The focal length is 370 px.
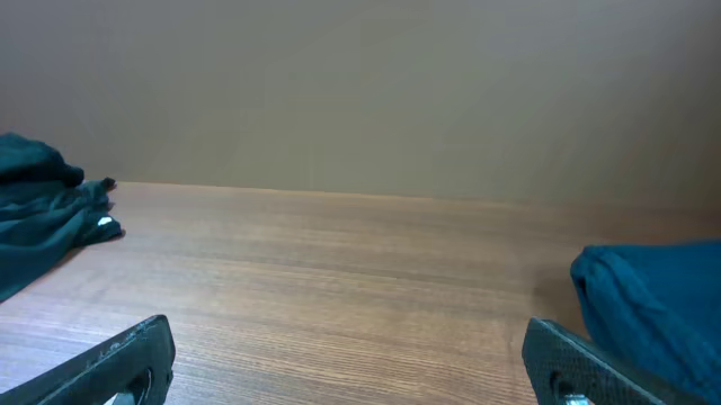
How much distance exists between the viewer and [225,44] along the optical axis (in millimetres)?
581

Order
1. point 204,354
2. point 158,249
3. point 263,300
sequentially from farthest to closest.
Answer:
point 158,249 > point 263,300 > point 204,354

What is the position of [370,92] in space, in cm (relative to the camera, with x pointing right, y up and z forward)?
(2.0, 17.0, 57.2)

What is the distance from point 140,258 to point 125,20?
40.1 centimetres

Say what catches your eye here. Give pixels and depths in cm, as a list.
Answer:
- plain beige wall (361, 91): 57.4 cm
- blue garment (659, 304): 28.5 cm

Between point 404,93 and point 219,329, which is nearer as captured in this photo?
point 219,329

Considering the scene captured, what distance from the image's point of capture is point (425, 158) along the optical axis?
602 millimetres

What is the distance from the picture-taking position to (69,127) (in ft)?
2.34

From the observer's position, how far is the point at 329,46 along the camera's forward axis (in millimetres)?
553

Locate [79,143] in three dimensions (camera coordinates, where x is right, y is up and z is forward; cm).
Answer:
(-55.9, 11.7, 72.8)

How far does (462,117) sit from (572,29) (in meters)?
0.18

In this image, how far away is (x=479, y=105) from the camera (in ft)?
1.80

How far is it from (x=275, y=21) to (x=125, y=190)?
0.43m

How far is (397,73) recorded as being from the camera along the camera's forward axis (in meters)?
0.55

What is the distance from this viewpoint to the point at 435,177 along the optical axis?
613 mm

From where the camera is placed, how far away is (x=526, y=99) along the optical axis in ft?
1.75

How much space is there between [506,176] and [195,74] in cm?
54.4

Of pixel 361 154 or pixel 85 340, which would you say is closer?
pixel 85 340
